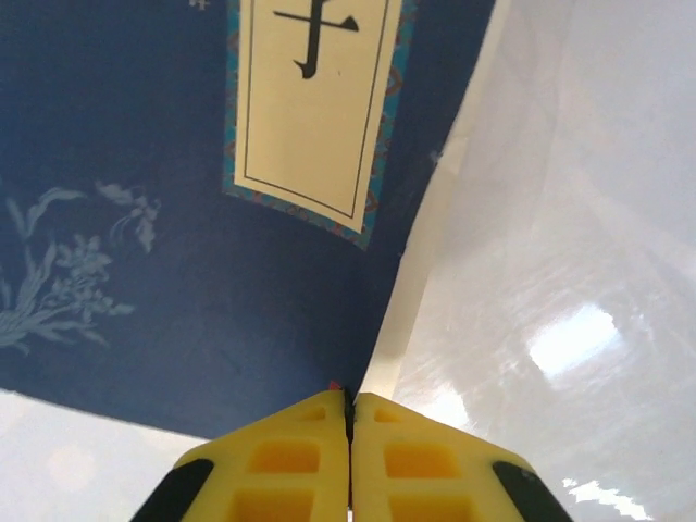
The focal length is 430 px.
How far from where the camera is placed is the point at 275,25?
84 millimetres

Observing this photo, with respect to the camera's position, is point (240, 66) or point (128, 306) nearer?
point (240, 66)

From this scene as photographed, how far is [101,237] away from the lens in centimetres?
10.8

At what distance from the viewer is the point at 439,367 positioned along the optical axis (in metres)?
0.112

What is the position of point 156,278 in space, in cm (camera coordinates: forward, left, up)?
(11.0, 4.9, -0.5)

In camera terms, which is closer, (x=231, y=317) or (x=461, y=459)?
(x=461, y=459)

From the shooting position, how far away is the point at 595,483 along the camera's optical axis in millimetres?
120

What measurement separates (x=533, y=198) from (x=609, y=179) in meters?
0.016

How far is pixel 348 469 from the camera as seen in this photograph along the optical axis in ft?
0.206

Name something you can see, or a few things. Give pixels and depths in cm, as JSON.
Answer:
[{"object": "book", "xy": [164, 218], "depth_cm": 10.4}]

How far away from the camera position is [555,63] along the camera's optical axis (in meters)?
0.083

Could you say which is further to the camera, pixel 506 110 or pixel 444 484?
pixel 506 110

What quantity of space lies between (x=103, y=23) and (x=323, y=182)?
0.187 feet

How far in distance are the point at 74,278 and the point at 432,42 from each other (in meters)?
0.105

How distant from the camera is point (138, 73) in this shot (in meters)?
0.092

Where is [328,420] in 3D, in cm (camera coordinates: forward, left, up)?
(7.7, 0.3, -2.9)

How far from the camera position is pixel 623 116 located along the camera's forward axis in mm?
85
